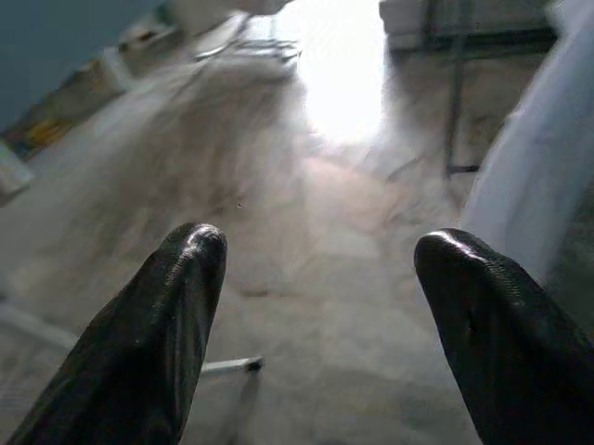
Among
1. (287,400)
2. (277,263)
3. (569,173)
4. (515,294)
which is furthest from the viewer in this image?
(277,263)

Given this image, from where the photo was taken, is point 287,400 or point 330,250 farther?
point 330,250

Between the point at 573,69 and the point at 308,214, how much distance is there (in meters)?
0.75

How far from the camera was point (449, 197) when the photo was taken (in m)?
0.99

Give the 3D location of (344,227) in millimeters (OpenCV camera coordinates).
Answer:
(112, 11, 974)

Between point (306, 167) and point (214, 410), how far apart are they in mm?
702

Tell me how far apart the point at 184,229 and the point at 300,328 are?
76.4 cm

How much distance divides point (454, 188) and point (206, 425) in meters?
0.81

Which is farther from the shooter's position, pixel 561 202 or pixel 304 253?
pixel 304 253

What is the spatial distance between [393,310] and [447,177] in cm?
42.8

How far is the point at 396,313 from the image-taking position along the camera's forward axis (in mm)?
817

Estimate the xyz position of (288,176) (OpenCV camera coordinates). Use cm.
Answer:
(-3.9, -14.0, 113.3)

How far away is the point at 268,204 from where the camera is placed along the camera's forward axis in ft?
3.49

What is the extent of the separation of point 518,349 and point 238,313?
0.83 metres

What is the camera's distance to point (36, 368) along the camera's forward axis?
0.82m

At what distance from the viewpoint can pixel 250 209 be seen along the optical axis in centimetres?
106.1

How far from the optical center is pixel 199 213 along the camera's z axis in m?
1.08

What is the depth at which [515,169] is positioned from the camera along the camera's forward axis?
1.210 ft

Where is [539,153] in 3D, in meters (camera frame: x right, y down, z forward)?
(0.223, -0.066, 0.352)

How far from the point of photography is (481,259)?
0.08 metres

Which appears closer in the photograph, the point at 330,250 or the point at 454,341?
the point at 454,341

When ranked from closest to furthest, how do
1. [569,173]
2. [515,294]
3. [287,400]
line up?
[515,294]
[569,173]
[287,400]

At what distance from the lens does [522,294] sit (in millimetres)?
65
